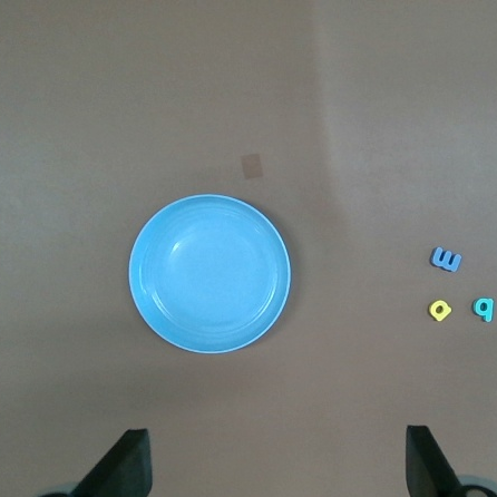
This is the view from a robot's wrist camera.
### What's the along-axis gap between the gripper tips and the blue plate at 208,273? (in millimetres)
394 mm

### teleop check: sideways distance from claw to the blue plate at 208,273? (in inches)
left by 4.6 in

